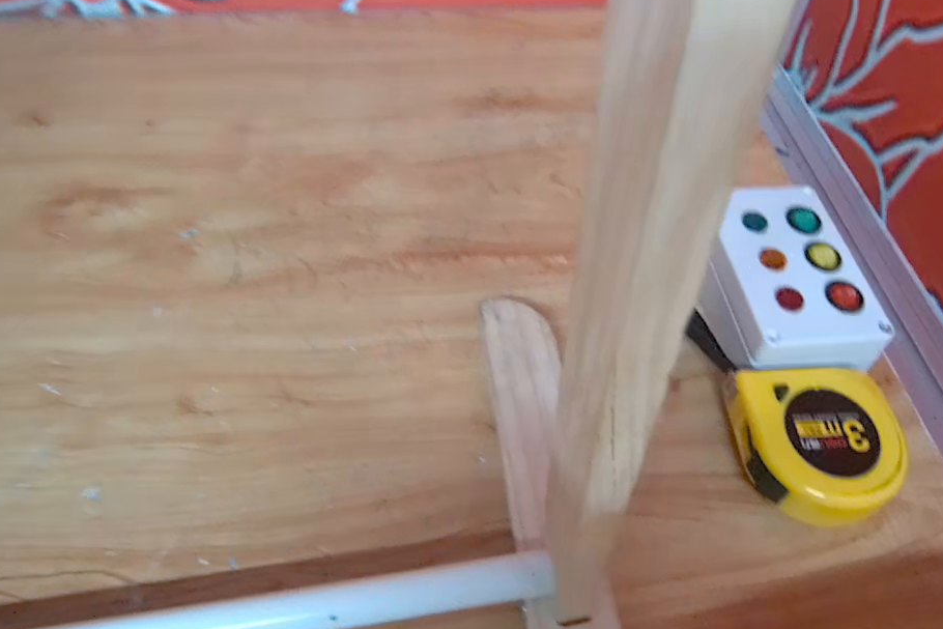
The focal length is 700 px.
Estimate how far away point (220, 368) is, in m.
0.287
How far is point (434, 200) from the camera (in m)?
0.353
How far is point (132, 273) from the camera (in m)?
0.311
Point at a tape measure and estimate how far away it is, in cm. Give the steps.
Location: (821, 444)
Endpoints: (741, 459), (898, 423)
Size in the image = √((898 - 741)² + (459 - 423)²) = 161 px
True size ≈ 6.0 cm
Depth = focal length · true size / size in the image = 700 · 6.0 / 161 = 26.1 cm
